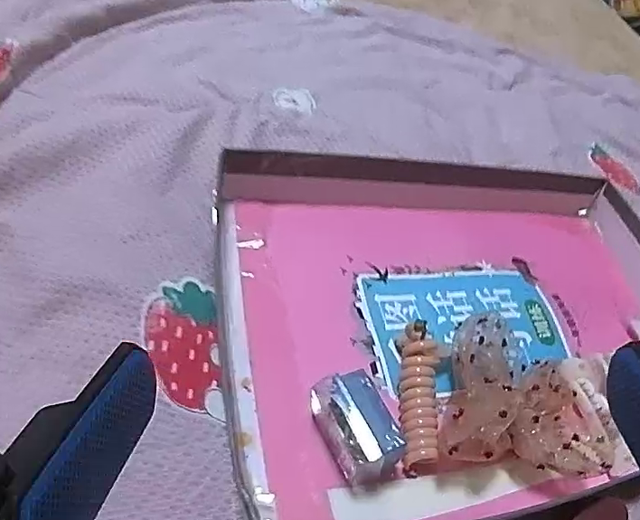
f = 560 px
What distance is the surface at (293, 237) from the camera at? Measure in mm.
337 millimeters
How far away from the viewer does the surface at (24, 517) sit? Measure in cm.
6.5 centimeters
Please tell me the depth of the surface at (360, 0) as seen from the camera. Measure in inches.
24.0 inches
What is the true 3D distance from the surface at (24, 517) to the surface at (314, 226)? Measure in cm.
29.0 centimeters
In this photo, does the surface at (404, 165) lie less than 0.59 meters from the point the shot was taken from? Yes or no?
yes
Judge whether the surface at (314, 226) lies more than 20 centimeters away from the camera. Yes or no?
yes
